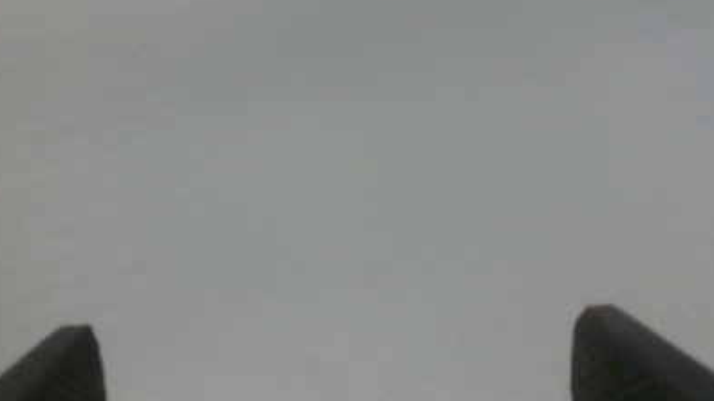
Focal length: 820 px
depth of the surface at (604, 111)
[cm] Return JSON. Answer: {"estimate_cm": 54.4}
The surface at (507, 165) is how far from the camera in cm? Return JSON. Answer: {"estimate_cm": 51.6}
how far between the surface at (60, 336) and the surface at (582, 212)
[cm] Return JSON. Answer: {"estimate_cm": 42.9}
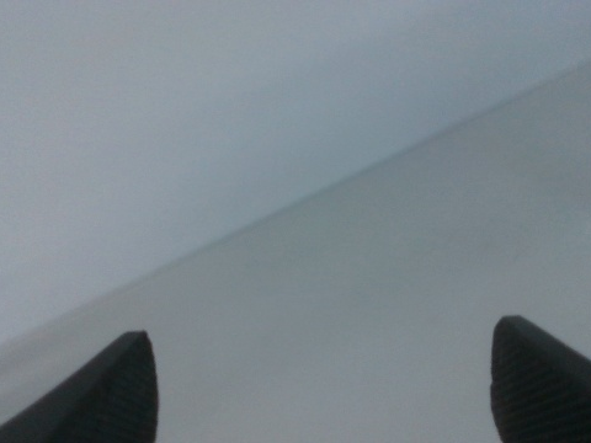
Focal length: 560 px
depth of the surface at (281, 329)
[cm] Return JSON. Answer: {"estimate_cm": 57.5}
The surface at (127, 233) is how far from the camera in cm? Return JSON. Answer: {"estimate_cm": 57.4}
how far between the surface at (127, 233) and the surface at (281, 329)
[cm] Return JSON. Answer: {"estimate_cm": 18.5}
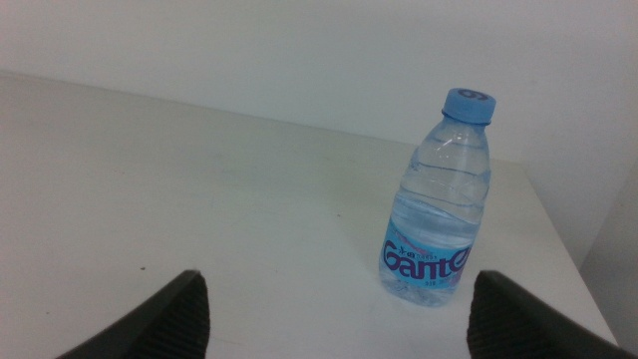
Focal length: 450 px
depth of the surface at (321, 202)
[cm] Return JSON. Answer: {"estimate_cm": 47.0}
The surface at (355, 126) is how far from the camera in cm? Return JSON. Answer: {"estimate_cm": 64.9}
how far between the surface at (355, 126) and the surface at (388, 83)
[cm] Return JSON. Answer: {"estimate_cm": 7.7}
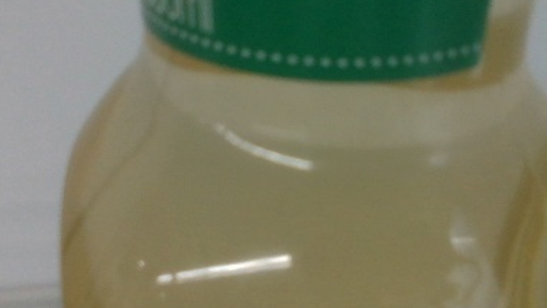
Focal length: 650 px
depth of the surface at (2, 133)
[cm] Return JSON. Answer: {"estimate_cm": 46.3}
The surface at (152, 88) is how far from the camera in cm? Return JSON. Answer: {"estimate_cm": 46.9}
how far between the surface at (36, 7) and the surface at (2, 133)
[cm] Return JSON. Answer: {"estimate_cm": 9.9}
